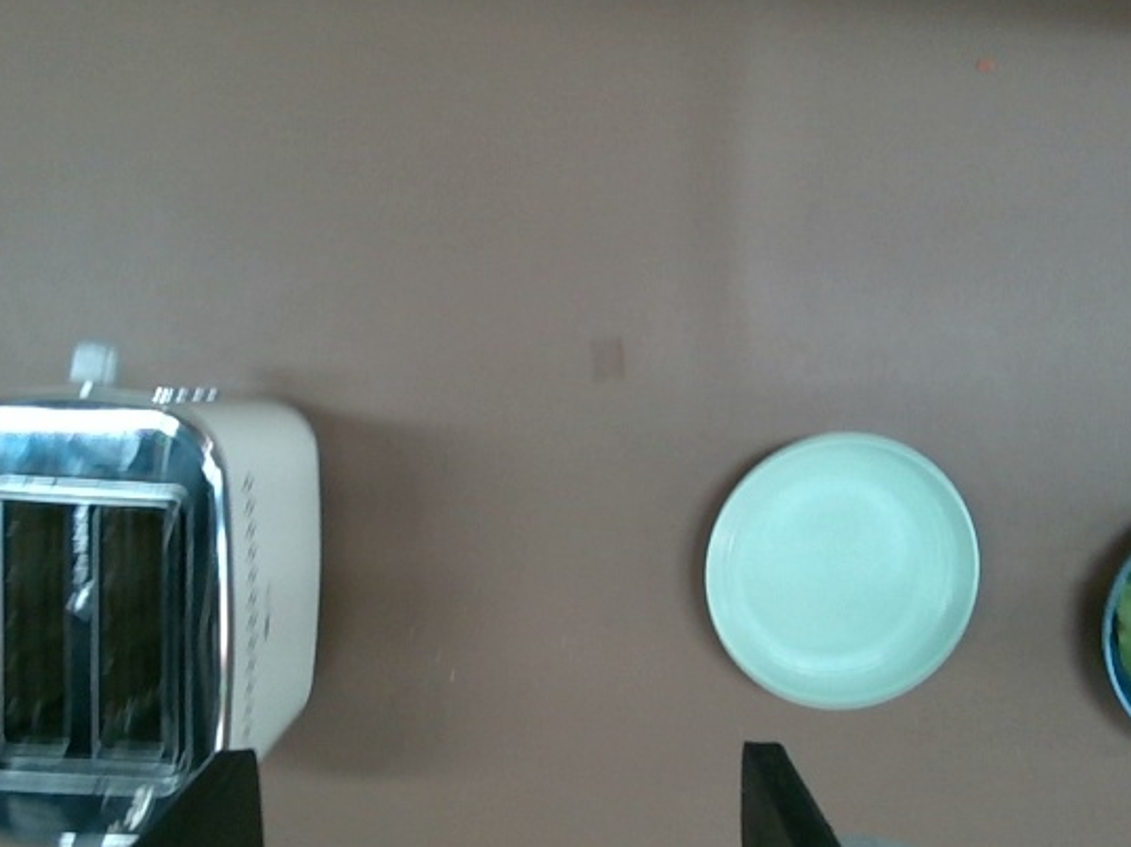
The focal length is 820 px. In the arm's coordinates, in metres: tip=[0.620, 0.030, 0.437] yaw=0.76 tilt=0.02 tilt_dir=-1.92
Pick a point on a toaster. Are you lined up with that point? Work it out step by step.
Toaster: pixel (133, 532)
Going straight down, the gripper lands at: (554, 483)
Offset right in the image ≈ -0.219 m
Offset up in the image ≈ 0.002 m
Image right, in the arm's axes = (cos(yaw), sin(yaw)) = (cos(0.76), sin(0.76)) = (0.725, 0.689)
Image up, in the arm's axes = (-sin(yaw), cos(yaw)) = (-0.689, 0.725)
Move = offset right × image right + offset up × image up = -0.219 × (0.725, 0.689) + 0.002 × (-0.689, 0.725) = (-0.160, -0.149) m
Goal = tip + move = (0.620, 0.030) + (-0.160, -0.149) = (0.460, -0.119) m
Length of the move = √((-0.160)² + (-0.149)²) = 0.219 m
Lined up (within 0.02 m)? 0.219 ≥ 0.02, so no
